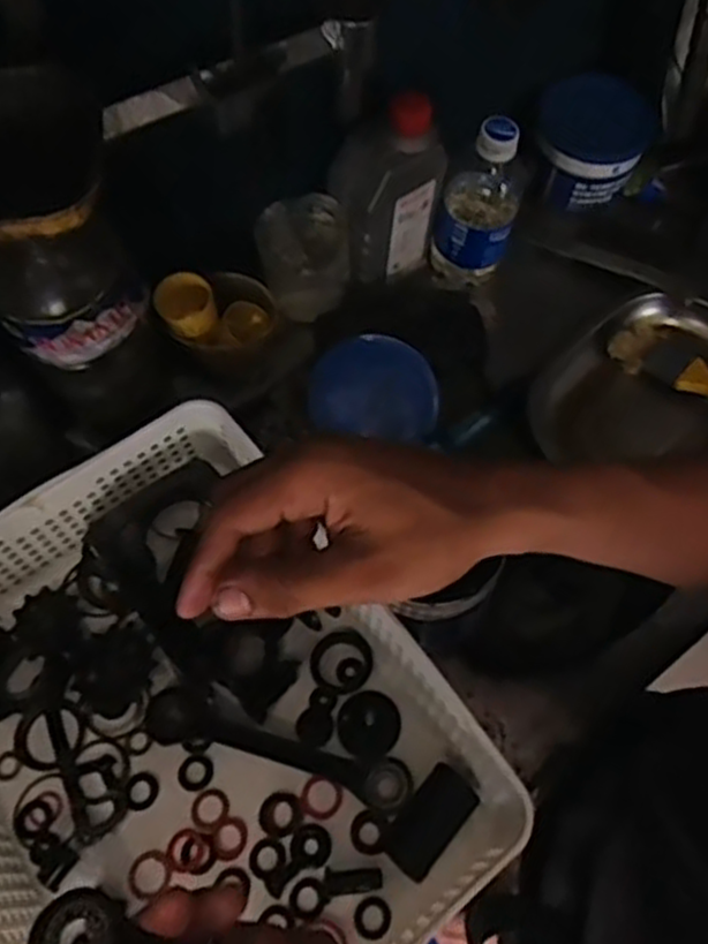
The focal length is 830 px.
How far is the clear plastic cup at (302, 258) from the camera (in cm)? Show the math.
Edge pixels: (301, 195), (301, 323)
Physical size: about 10.2 cm
Apparent size = 323 - 195 = 128 px
Depth = focal length * physical size / apparent size = 830 * 10.2 / 128 = 66.1 cm
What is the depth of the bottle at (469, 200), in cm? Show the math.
Edge pixels: (508, 117), (455, 283)
Physical size: about 14.1 cm
Apparent size = sqrt((508 - 455)^2 + (283 - 117)^2) = 174 px
Depth = focal length * physical size / apparent size = 830 * 14.1 / 174 = 67.3 cm
